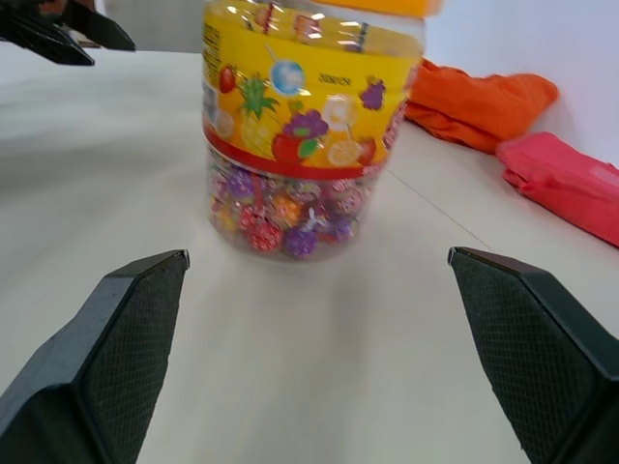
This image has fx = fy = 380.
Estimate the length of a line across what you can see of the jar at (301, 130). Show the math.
Physical span ≈ 12.8 cm
Edges: (204, 130), (397, 130)
Apparent span = 397 − 204 = 193 px
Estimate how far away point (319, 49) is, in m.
0.196
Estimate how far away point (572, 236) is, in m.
0.390
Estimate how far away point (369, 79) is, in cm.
21.2
